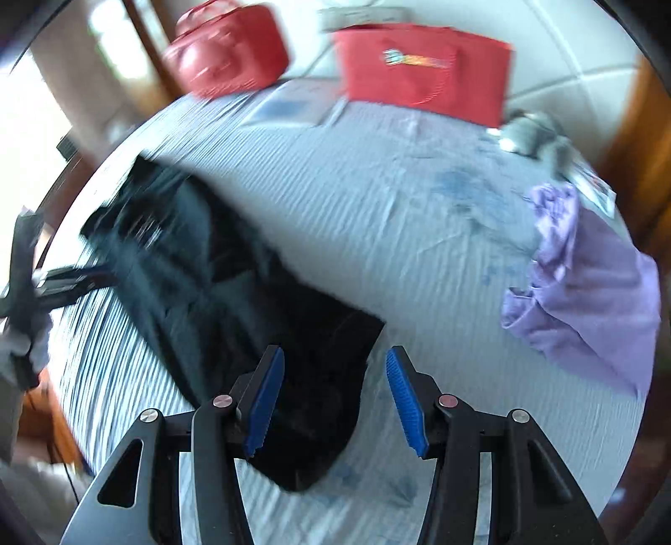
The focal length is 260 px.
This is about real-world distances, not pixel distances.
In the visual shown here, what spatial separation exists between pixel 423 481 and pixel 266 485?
0.13 m

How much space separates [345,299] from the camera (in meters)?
0.23

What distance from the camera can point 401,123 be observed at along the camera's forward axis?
0.33m

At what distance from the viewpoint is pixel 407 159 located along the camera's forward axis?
0.29 m

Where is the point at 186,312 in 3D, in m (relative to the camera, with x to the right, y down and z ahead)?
(-0.142, 0.027, 0.223)

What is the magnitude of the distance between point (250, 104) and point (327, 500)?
0.65m

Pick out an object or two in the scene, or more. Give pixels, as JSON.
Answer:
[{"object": "purple garment", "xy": [586, 293]}]

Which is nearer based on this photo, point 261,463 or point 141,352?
point 261,463

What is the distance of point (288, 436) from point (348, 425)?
47mm

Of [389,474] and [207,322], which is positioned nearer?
[389,474]

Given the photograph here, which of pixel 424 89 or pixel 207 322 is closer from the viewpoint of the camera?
pixel 207 322

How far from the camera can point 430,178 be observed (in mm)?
275

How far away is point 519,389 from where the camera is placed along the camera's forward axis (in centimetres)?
16.4

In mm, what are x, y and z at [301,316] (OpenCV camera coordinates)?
(-26, 26, 211)

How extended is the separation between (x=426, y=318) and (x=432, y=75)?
1.148ft

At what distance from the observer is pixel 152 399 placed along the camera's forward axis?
0.679 feet

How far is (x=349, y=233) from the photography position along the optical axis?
0.26 meters

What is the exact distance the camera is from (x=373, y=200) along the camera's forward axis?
0.889 feet
